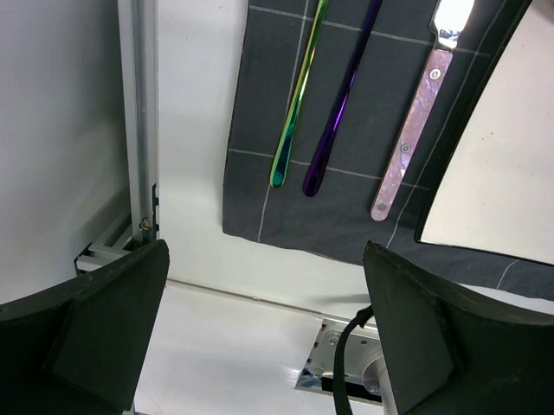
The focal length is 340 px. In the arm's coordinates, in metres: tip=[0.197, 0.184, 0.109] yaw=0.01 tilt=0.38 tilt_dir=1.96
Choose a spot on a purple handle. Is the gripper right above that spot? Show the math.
Purple handle: pixel (316, 172)
Spot straight below the gripper: (290, 162)
Gap right in the picture ≈ 0.018 m
Gap up in the picture ≈ -0.007 m
Picture right, in the arm's axes = (cos(yaw), sin(yaw)) = (cos(0.01), sin(0.01)) = (1.000, 0.010)
Picture up, in the arm's axes = (-sin(yaw), cos(yaw)) = (-0.010, 1.000)
Move = gap right · picture right + gap up · picture up = 0.018 · (1.000, 0.010) + (-0.007) · (-0.010, 1.000) = (0.018, -0.007) m
Target = tip + move = (0.197, 0.184) + (0.018, -0.007) = (0.215, 0.177) m
Length of the move = √(0.018² + (-0.007)²) = 0.019 m
Lined up (within 0.02 m)? 0.019 < 0.02, so yes
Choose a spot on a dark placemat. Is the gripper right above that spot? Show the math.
Dark placemat: pixel (331, 225)
Spot straight below the gripper: (290, 162)
Gap right in the picture ≈ 0.031 m
Gap up in the picture ≈ -0.050 m
Picture right, in the arm's axes = (cos(yaw), sin(yaw)) = (cos(0.01), sin(0.01)) = (1.000, 0.010)
Picture up, in the arm's axes = (-sin(yaw), cos(yaw)) = (-0.010, 1.000)
Move = gap right · picture right + gap up · picture up = 0.031 · (1.000, 0.010) + (-0.050) · (-0.010, 1.000) = (0.032, -0.050) m
Target = tip + move = (0.197, 0.184) + (0.032, -0.050) = (0.229, 0.134) m
Length of the move = √(0.032² + (-0.050)²) = 0.059 m
Lined up (within 0.02 m)? 0.059 ≥ 0.02, so no
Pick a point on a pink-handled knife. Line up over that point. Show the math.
Pink-handled knife: pixel (451, 16)
Spot straight below the gripper: (290, 162)
Gap right in the picture ≈ 0.086 m
Gap up in the picture ≈ 0.089 m
Picture right, in the arm's axes = (cos(yaw), sin(yaw)) = (cos(0.01), sin(0.01)) = (1.000, 0.010)
Picture up, in the arm's axes = (-sin(yaw), cos(yaw)) = (-0.010, 1.000)
Move = gap right · picture right + gap up · picture up = 0.086 · (1.000, 0.010) + 0.089 · (-0.010, 1.000) = (0.085, 0.090) m
Target = tip + move = (0.197, 0.184) + (0.085, 0.090) = (0.282, 0.274) m
Length of the move = √(0.085² + 0.090²) = 0.124 m
Already lined up (within 0.02 m)? 0.124 ≥ 0.02, so no
